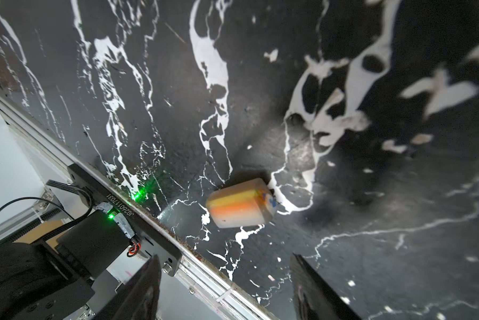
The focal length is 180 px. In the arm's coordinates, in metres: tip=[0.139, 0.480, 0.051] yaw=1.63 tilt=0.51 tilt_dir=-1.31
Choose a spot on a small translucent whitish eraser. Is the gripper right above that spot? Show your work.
Small translucent whitish eraser: pixel (242, 204)
Spot straight below the gripper: (253, 216)
Offset right in the picture: about -0.002 m
Offset up in the picture: about 0.022 m
Picture right, in the arm's axes = (cos(yaw), sin(yaw)) = (cos(1.63), sin(1.63)) = (-0.059, 0.998)
Picture up, in the arm's axes = (-sin(yaw), cos(yaw)) = (-0.998, -0.059)
Move = offset right * picture right + offset up * picture up = -0.002 * (-0.059, 0.998) + 0.022 * (-0.998, -0.059) = (-0.022, -0.003) m
Goal = tip + move = (0.139, 0.480) + (-0.022, -0.003) = (0.117, 0.477) m
Distance to move = sqrt((-0.022)^2 + (-0.003)^2) = 0.022 m
Lined up (within 0.02 m)? 0.022 >= 0.02, so no
